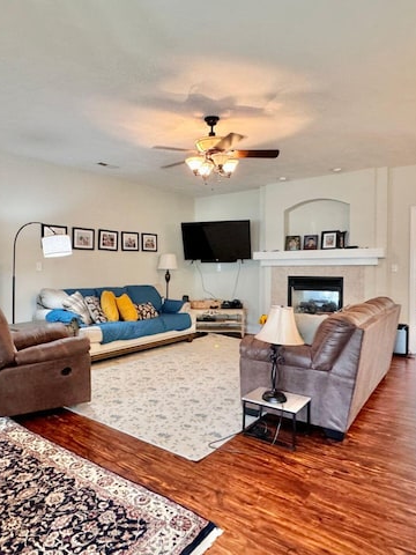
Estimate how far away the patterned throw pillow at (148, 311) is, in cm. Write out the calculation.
Opposite edges: (137, 312), (158, 312)
Real span ≈ 32.8 cm
Span in pixels = 158 − 137 = 21 px
Focal length ≈ 380 px
Distance from the camera = focal length × real span / span in pixels = 380 × 32.8 / 21 = 593.5 cm
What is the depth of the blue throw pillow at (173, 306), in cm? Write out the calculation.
Opposite edges: (161, 306), (182, 307)
Real span ≈ 36.1 cm
Span in pixels = √((182 − 161)² + (307 − 306)²) = 21 px
Distance from the camera = focal length × real span / span in pixels = 380 × 36.1 / 21 = 653.2 cm
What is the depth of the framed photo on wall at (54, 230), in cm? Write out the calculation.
Opposite edges: (41, 230), (67, 230)
Real span ≈ 37.3 cm
Span in pixels = 67 − 41 = 26 px
Distance from the camera = focal length × real span / span in pixels = 380 × 37.3 / 26 = 545.2 cm
